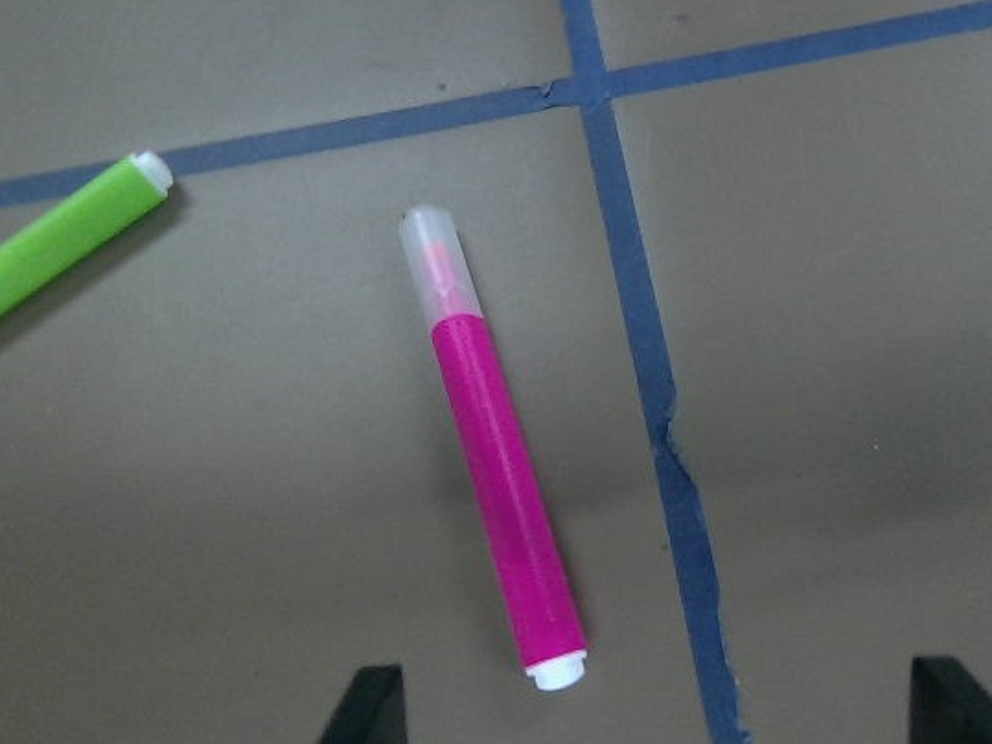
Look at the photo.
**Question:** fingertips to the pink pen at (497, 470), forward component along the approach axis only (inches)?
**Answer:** Approx. 2.1 in.

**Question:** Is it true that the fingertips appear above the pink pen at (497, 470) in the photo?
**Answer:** No.

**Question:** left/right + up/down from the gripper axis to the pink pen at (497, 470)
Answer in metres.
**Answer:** 0.034 m to the left / 0.029 m up.

